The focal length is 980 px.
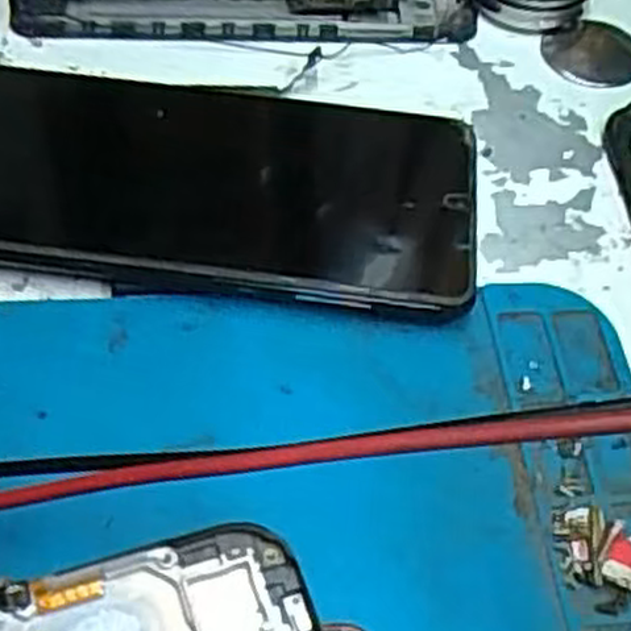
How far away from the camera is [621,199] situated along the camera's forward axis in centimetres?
29.5

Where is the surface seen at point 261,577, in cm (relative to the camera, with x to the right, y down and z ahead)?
(-0.8, 3.9, 14.5)

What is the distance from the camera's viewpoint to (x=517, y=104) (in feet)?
1.043

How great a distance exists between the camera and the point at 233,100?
0.977 ft

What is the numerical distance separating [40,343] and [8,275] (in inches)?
0.97

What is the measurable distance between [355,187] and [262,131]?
0.111ft

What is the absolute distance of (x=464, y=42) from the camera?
1.090 feet

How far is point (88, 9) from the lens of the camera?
32.5 cm

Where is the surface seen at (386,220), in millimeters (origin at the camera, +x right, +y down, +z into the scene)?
(22, -30, 311)

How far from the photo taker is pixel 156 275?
25.3 centimetres

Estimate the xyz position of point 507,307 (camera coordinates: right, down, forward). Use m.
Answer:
(0.052, -0.002, 0.267)

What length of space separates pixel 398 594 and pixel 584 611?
4.1cm

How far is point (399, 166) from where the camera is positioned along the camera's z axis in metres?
0.302

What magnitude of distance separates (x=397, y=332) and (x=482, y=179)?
68mm

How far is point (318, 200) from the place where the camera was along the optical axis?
0.312 m

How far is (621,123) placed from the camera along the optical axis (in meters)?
0.304
